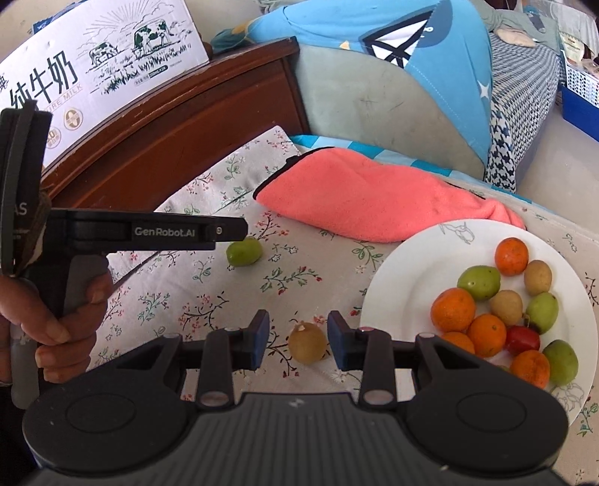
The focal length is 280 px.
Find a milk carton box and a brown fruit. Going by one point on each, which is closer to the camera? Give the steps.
Milk carton box: pixel (94, 64), depth ~ 24.8 cm
Brown fruit: pixel (307, 344), depth ~ 18.3 cm
Comparison: 18.3 < 24.8
Closer to the camera: brown fruit
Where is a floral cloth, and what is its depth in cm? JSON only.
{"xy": [210, 284], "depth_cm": 27.9}
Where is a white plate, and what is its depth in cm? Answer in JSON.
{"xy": [412, 269], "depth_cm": 21.4}
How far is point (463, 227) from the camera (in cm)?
22.2
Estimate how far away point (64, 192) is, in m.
0.271
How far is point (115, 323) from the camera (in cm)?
28.3
